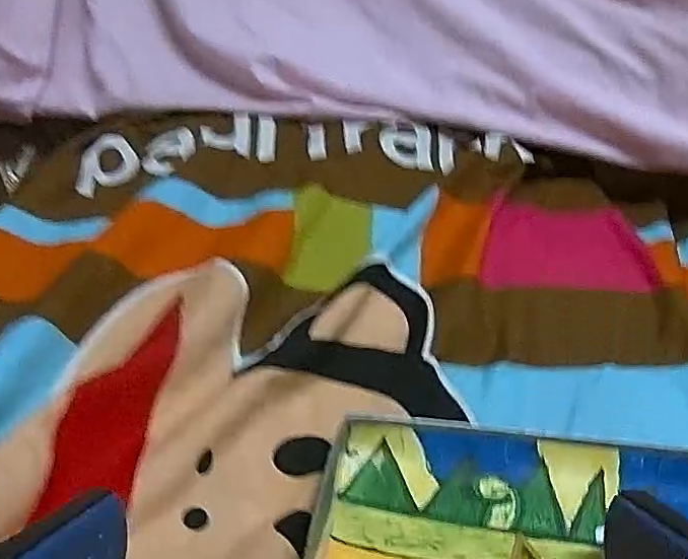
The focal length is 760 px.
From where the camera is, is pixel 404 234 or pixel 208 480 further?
pixel 404 234

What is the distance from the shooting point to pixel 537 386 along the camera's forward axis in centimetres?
48.9

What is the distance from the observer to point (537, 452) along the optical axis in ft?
1.44

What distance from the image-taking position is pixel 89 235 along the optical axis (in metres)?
0.51

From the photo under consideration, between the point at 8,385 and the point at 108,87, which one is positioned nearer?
the point at 8,385

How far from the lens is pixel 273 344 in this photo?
1.520ft

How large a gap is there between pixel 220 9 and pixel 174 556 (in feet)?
1.69

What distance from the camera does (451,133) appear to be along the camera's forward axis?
2.068ft

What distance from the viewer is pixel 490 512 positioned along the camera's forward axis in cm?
41.6

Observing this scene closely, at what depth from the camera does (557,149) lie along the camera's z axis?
0.62 metres

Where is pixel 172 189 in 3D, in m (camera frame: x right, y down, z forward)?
(-0.126, -0.066, 0.536)

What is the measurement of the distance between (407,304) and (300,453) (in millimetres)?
134

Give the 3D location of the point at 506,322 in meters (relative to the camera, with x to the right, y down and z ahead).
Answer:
(0.114, 0.029, 0.516)

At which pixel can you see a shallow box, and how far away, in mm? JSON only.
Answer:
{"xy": [464, 488], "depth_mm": 428}

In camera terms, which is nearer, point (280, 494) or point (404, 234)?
point (280, 494)

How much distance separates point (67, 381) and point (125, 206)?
0.17 m

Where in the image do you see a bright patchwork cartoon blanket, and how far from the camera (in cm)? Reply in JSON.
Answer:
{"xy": [58, 361], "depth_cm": 39.5}

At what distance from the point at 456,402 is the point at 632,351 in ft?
0.47

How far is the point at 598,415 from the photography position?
478 millimetres
